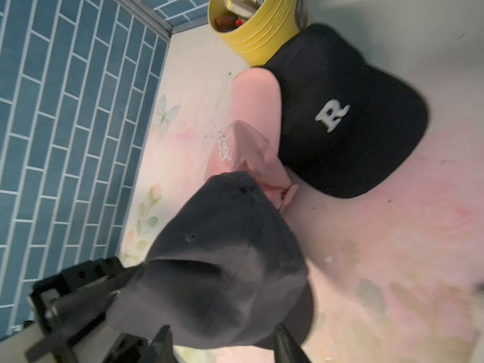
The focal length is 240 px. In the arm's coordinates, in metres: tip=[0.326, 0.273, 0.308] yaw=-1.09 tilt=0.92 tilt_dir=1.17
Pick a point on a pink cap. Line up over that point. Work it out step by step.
Pink cap: at (247, 145)
Going straight down, the gripper lands at: (361, 276)
Gap right in the picture ~ -0.101 m
Gap up in the picture ~ 0.165 m
Picture right, in the arm's axes = (cos(yaw), sin(yaw)) = (cos(-1.09), sin(-1.09)) = (0.462, -0.887)
Picture up, in the arm's axes = (-sin(yaw), cos(yaw)) = (0.887, 0.462)
Move = gap right * picture right + gap up * picture up = -0.101 * (0.462, -0.887) + 0.165 * (0.887, 0.462) = (0.100, 0.166) m
Target = tip + move = (0.326, 0.273) + (0.100, 0.166) = (0.426, 0.439) m
Distance to move = sqrt(0.100**2 + 0.166**2) = 0.194 m
Lined up before moving (within 0.02 m)? 0.194 >= 0.02, so no
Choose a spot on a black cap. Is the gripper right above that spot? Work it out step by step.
Black cap: at (355, 117)
Going straight down, the gripper lands at: (361, 276)
Gap right in the picture ~ 0.019 m, ignoring height (the point only appears left of the landing spot because of the viewpoint)
Gap up in the picture ~ 0.194 m
Picture right, in the arm's axes = (cos(yaw), sin(yaw)) = (cos(-1.09), sin(-1.09)) = (0.462, -0.887)
Picture up, in the arm's axes = (-sin(yaw), cos(yaw)) = (0.887, 0.462)
Move = gap right * picture right + gap up * picture up = 0.019 * (0.462, -0.887) + 0.194 * (0.887, 0.462) = (0.181, 0.073) m
Target = tip + move = (0.326, 0.273) + (0.181, 0.073) = (0.507, 0.346) m
Distance to move = sqrt(0.181**2 + 0.073**2) = 0.195 m
Lined up (within 0.02 m)? 0.195 >= 0.02, so no
